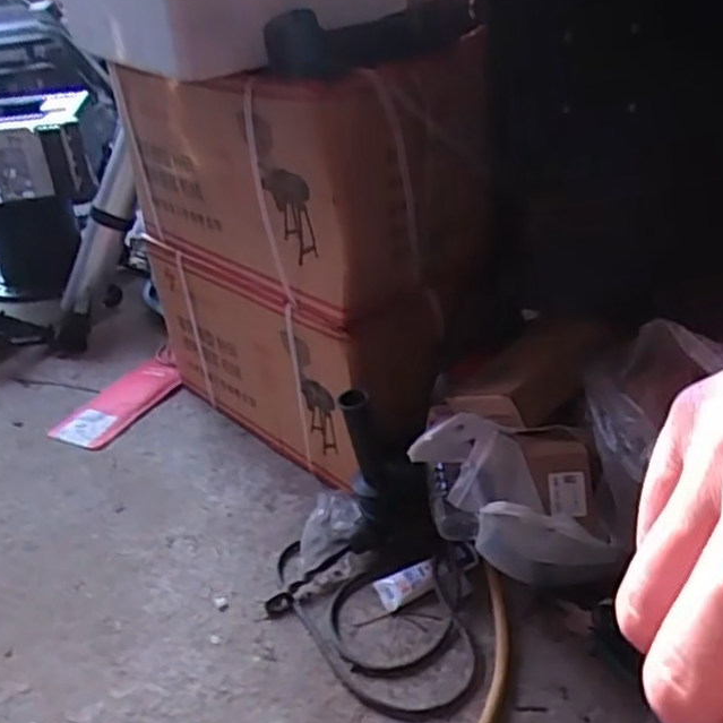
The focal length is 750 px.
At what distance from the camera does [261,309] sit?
103.0cm

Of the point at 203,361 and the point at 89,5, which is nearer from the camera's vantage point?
the point at 89,5

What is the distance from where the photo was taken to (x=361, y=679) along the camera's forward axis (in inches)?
31.00

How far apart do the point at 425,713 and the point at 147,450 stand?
2.122 ft

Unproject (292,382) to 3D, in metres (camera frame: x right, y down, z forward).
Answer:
(-0.095, 0.030, 1.044)

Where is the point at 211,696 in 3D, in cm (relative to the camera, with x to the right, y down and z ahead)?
(-15.7, 34.8, 79.0)

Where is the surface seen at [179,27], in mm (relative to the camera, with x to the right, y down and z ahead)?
(-203, -373, 842)

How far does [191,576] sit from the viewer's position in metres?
0.948

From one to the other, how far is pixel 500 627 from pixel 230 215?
1.996 feet

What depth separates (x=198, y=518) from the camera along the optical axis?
1.051m

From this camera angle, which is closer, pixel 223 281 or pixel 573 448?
pixel 573 448

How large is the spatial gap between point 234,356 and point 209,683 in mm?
505

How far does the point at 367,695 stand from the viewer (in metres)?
0.773

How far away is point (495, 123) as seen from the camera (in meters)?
0.999

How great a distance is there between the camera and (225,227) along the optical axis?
1022 mm

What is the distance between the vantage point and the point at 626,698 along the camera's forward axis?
73.2 cm

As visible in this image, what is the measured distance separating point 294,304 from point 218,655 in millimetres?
418

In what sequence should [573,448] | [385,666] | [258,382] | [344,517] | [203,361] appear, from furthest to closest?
[203,361] → [258,382] → [344,517] → [385,666] → [573,448]

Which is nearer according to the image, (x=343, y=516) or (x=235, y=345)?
(x=343, y=516)

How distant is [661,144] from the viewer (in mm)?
902

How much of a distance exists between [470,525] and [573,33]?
541mm

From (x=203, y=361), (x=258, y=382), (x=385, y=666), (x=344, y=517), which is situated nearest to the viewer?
(x=385, y=666)

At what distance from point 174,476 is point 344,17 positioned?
707mm
